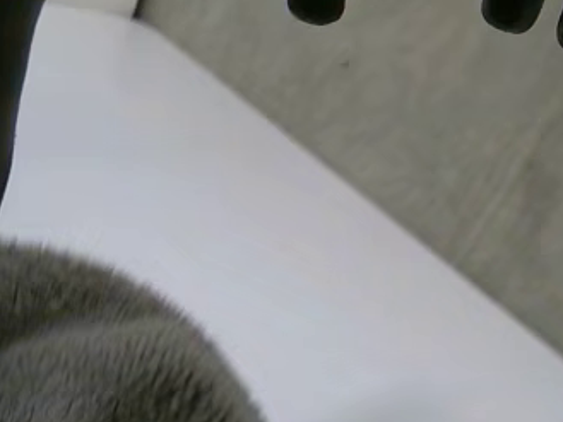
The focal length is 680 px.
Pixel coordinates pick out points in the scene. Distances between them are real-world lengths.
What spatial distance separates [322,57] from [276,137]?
9.8cm

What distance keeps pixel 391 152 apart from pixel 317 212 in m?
0.107

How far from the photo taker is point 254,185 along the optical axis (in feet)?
1.997

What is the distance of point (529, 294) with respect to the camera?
562 millimetres

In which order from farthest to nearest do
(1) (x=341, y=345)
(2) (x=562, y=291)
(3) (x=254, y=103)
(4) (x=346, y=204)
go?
(3) (x=254, y=103)
(4) (x=346, y=204)
(2) (x=562, y=291)
(1) (x=341, y=345)

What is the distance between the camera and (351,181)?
0.688m

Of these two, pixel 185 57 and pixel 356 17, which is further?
pixel 185 57

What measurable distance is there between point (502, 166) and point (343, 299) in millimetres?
193

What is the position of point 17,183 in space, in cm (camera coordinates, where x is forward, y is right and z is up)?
(48.8, -18.7, 2.0)

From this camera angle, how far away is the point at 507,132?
0.568 meters

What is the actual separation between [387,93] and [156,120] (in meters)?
0.225

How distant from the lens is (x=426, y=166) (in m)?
0.627

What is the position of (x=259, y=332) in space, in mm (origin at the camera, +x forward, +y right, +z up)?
(435, -14, -77)

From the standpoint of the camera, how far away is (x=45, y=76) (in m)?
0.638

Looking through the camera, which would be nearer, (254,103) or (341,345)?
(341,345)

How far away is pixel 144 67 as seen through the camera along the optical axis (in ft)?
2.495

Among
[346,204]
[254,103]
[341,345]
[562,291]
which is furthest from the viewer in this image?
[254,103]

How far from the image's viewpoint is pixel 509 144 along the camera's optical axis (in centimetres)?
56.9

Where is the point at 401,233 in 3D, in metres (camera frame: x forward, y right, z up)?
(0.631, 0.113, -0.021)

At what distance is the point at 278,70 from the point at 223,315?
1.278ft

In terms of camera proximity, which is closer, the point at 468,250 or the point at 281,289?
the point at 281,289

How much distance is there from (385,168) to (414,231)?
69mm

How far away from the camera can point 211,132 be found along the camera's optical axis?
67.4 centimetres
